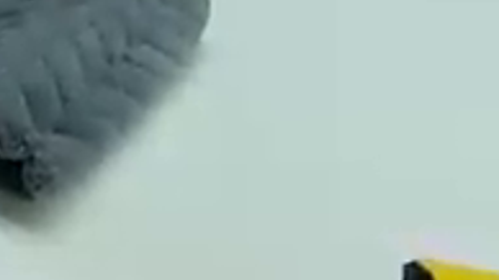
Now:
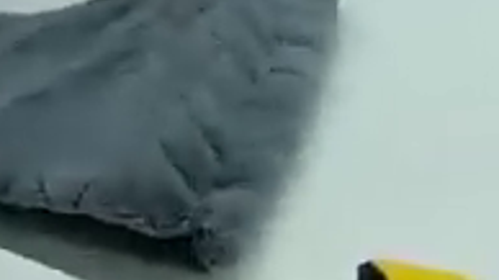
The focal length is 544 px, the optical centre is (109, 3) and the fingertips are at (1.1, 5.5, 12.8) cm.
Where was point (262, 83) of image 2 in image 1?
[116, 67]
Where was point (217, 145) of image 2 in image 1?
[65, 98]
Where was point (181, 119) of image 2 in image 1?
[42, 73]
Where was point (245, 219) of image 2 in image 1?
[73, 164]
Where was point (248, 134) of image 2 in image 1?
[93, 102]
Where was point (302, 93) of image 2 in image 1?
[149, 87]
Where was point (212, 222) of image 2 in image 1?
[43, 154]
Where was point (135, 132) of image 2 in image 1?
[2, 73]
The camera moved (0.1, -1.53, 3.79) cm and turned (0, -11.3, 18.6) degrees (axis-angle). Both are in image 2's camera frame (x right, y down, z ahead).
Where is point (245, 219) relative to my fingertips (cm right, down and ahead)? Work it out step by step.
In image 1: (73, 164)
Lens distortion: too large to triangulate
Depth by eye ≈ 17.3 cm
Right of the camera ≈ 4.7 cm
Down from the camera ≈ 7.5 cm
Offset = (right, down, depth) - fingertips = (4.7, 7.5, 17.3) - (1.1, 5.5, 12.8) = (3.6, 2.0, 4.5) cm
Is that point where the fingertips would close? no
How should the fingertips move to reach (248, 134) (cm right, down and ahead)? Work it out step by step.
In image 1: (93, 102)
Lens distortion: too large to triangulate
Depth by eye ≈ 19.1 cm
Right of the camera ≈ 5.1 cm
Down from the camera ≈ 4.8 cm
Offset = (right, down, depth) - fingertips = (5.1, 4.8, 19.1) - (1.1, 5.5, 12.8) = (4.0, -0.7, 6.3) cm
Is that point where the fingertips would close? no
